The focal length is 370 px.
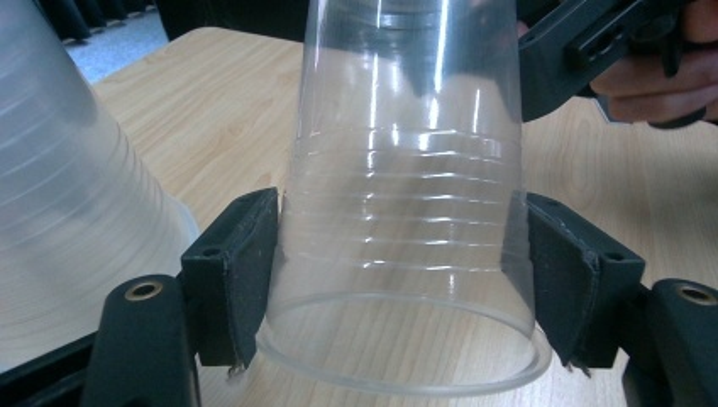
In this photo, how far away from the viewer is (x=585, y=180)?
28.3 cm

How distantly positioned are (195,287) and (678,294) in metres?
0.087

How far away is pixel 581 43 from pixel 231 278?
10.7 centimetres

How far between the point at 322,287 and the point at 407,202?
0.026m

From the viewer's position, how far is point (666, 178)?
0.929 feet

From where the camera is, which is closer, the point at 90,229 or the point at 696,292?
the point at 696,292

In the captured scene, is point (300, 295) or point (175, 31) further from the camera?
point (175, 31)

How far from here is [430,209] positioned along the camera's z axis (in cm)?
7.6

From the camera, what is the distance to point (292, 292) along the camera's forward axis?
0.280 ft

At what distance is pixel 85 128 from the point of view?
86 millimetres

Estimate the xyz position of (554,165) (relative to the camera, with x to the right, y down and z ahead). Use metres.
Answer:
(0.158, -0.031, 0.295)

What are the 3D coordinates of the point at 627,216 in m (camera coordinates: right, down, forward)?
(0.189, 0.009, 0.257)

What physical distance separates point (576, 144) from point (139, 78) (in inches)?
17.28

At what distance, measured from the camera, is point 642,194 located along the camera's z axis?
0.891 ft

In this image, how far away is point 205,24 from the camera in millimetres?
1287

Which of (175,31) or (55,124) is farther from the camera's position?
(175,31)

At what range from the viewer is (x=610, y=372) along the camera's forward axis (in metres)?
0.185
